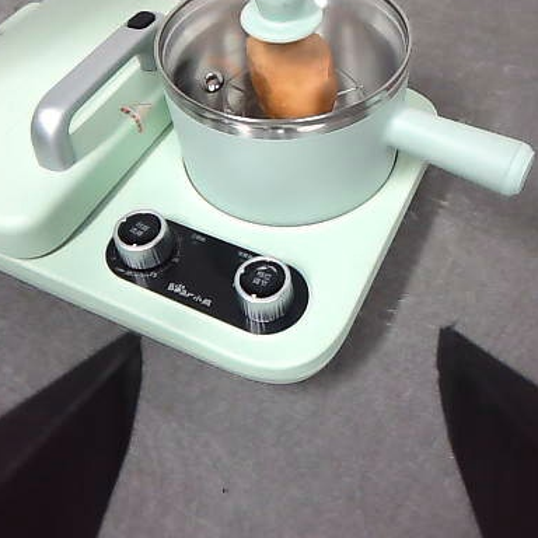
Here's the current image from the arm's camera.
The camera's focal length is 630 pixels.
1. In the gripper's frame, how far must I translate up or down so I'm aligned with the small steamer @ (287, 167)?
Shift 4 cm down.
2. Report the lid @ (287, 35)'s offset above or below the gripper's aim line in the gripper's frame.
Move the gripper 3 cm up.
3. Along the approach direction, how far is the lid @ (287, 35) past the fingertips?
I'd say 27 cm.
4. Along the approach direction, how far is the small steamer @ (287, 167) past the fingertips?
I'd say 24 cm.
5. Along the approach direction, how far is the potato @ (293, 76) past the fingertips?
I'd say 28 cm.
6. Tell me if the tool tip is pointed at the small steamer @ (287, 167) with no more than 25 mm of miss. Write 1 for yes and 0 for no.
0
